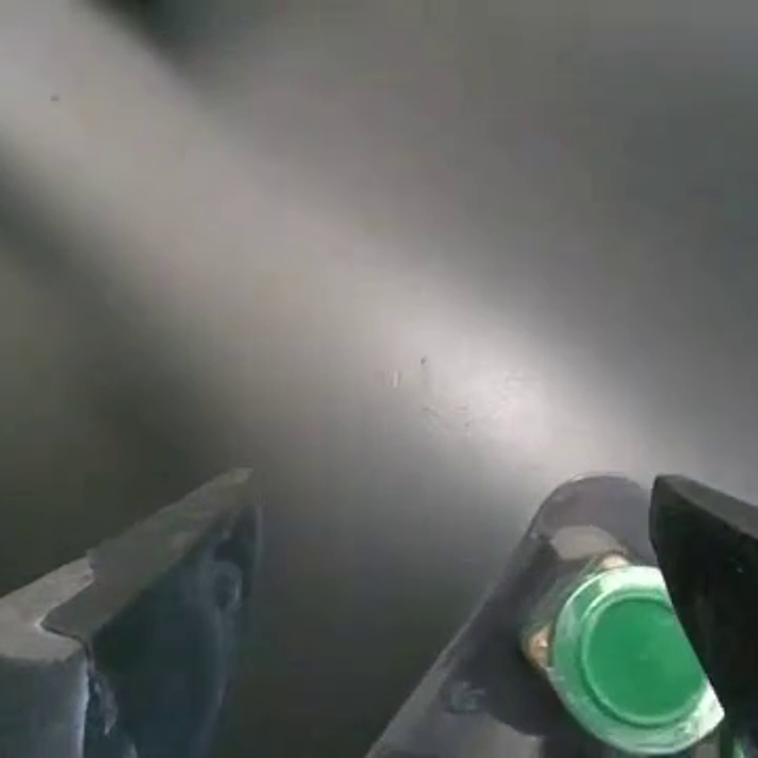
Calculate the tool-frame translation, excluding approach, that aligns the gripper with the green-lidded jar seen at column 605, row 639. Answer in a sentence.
It's 4.2 cm to the right and 6.5 cm down in the gripper's frame.
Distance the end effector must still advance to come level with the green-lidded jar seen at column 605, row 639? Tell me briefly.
Close to 4.2 cm.
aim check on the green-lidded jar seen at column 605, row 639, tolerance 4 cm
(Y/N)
N
